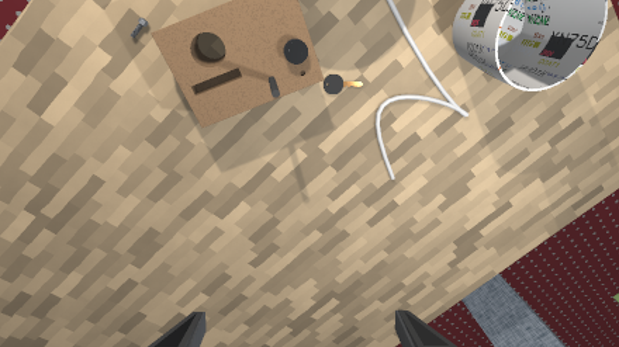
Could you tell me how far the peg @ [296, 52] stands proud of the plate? About 11 mm
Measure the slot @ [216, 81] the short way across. About 12 mm
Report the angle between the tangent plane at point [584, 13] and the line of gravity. About 5 deg
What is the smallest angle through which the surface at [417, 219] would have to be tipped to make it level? About 0 deg
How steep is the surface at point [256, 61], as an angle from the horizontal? About 0 deg
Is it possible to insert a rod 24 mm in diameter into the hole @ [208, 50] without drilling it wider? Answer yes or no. Yes
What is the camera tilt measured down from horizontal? About 60 deg
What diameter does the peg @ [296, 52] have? About 27 mm
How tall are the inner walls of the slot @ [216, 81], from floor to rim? About 20 mm
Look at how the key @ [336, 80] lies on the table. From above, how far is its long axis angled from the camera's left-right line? About 2 deg
